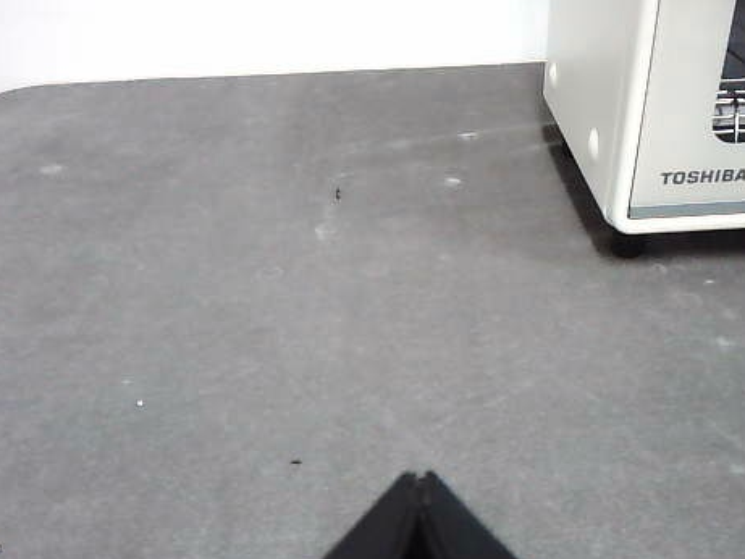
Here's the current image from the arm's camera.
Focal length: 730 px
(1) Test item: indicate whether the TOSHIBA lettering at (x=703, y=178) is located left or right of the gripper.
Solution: Right, as far as I can tell.
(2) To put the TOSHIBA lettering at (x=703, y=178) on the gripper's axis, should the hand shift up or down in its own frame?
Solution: Move up.
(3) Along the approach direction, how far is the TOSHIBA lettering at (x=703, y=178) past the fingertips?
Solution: 10 inches from the fingertips.
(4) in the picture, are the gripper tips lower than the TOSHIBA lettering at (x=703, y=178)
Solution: Yes.
